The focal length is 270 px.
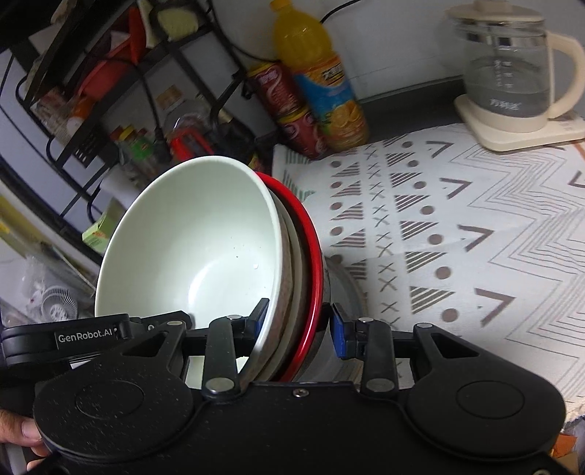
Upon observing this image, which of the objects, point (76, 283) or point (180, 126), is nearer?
point (180, 126)

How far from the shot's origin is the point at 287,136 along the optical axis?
0.476m

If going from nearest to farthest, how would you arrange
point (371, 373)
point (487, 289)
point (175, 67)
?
point (371, 373), point (487, 289), point (175, 67)

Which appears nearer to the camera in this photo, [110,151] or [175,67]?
[175,67]

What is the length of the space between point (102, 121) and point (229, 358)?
0.704 metres

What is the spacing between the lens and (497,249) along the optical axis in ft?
0.815

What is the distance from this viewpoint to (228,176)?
149 millimetres

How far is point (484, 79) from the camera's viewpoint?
0.262m

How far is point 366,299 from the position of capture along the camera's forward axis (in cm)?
29.2

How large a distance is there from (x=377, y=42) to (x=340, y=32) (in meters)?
0.068

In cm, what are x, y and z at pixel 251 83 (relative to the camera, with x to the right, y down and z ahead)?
(-8.4, -26.9, 40.4)

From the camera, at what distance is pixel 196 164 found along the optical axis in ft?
0.485

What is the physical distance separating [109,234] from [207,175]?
0.423m

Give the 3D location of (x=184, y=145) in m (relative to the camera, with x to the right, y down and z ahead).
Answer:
(-0.160, -0.131, 0.336)

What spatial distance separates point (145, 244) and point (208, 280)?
0.173 ft

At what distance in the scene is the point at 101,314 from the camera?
5.48 inches

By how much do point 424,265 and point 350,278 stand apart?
87 millimetres

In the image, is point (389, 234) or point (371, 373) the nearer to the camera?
point (371, 373)

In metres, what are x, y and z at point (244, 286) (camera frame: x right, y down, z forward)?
(-0.037, 0.030, 0.174)

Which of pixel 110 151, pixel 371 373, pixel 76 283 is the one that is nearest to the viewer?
pixel 371 373

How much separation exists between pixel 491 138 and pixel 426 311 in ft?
0.889

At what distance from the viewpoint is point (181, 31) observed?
0.271 meters

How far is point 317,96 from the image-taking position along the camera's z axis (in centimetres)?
38.4
